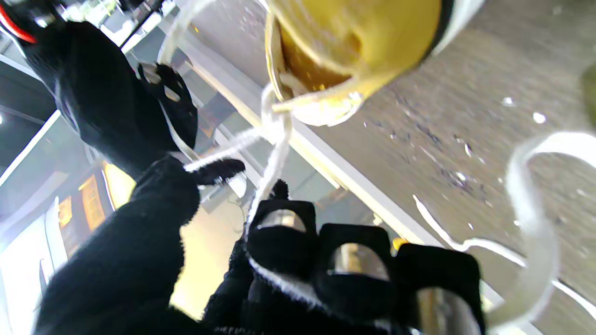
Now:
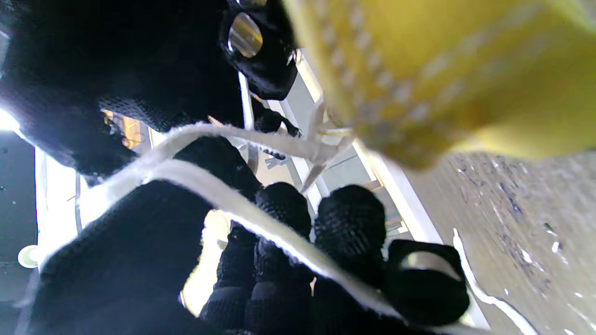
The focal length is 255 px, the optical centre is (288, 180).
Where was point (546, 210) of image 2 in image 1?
[449, 125]
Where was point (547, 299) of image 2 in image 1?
[491, 205]
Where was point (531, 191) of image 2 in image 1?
[434, 117]
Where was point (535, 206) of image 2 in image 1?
[442, 127]
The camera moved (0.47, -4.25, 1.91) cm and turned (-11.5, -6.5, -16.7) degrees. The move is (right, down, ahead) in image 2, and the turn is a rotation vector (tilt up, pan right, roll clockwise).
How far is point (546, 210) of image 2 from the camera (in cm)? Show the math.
In image 1: (449, 125)
Lens distortion: small
Corrected for the turn = (449, 125) rotated by (11.5, 6.5, 16.7) degrees = (521, 123)
Disparity in y = 123 - 210 = -87 px
Pixels from centre = 123 - 180 = -57 px
Depth = (focal length * move down - pixels from centre * move ahead) / disparity = (255 * (-4.25) - (-57) * 1.91) / (-87) = (-1083.75 - (-108.87)) / (-87) = -974.88 / (-87) = 11.2 cm
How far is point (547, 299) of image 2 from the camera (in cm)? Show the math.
In image 1: (491, 205)
Lens distortion: too large to triangulate
Depth ≈ 14.4 cm
